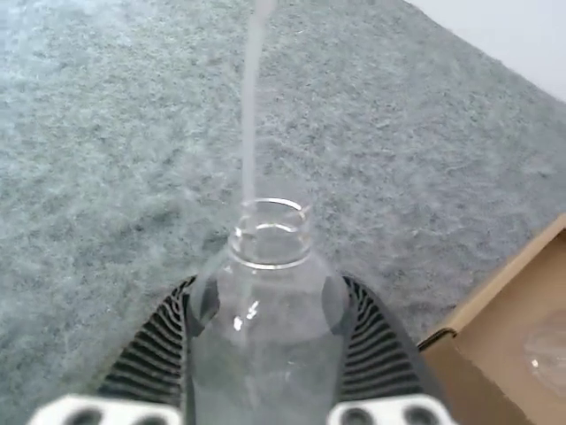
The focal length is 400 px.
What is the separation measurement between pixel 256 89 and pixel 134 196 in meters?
0.132

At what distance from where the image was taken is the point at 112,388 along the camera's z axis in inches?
3.07

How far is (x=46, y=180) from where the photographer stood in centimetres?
22.8

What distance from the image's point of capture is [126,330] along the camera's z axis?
188mm

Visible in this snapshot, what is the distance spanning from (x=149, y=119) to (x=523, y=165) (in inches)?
11.10

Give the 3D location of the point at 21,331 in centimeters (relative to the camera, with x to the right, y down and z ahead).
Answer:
(-12.1, 5.3, 17.9)

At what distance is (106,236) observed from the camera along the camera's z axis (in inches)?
8.38

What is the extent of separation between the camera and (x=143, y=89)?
0.287 m

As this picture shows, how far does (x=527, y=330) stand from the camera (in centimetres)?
22.2

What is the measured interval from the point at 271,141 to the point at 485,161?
0.166 metres

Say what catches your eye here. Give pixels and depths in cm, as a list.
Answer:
- thin translucent dip tube [251,106]: 29.6 cm

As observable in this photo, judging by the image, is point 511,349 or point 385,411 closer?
point 385,411

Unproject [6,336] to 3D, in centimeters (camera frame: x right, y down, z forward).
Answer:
(-12.7, 5.4, 17.7)

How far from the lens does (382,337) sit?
9.9cm

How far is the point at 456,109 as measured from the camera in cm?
34.2

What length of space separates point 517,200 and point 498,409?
179mm

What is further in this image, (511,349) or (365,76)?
(365,76)

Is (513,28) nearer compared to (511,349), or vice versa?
(511,349)
